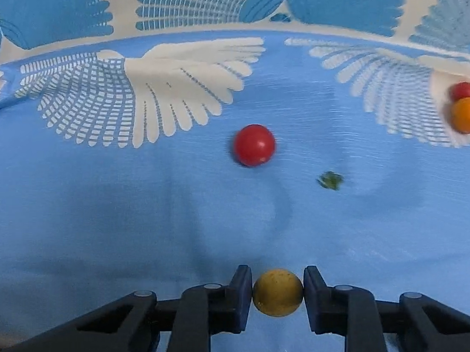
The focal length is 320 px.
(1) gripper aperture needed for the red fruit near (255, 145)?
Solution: 3.2 centimeters
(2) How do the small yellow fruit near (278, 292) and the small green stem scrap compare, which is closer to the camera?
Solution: the small yellow fruit
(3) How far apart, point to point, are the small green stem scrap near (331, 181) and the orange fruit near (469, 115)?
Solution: 16.5 centimeters
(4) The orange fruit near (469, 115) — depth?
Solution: 26.6 centimeters
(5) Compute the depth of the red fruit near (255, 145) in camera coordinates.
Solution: 22.6 centimeters
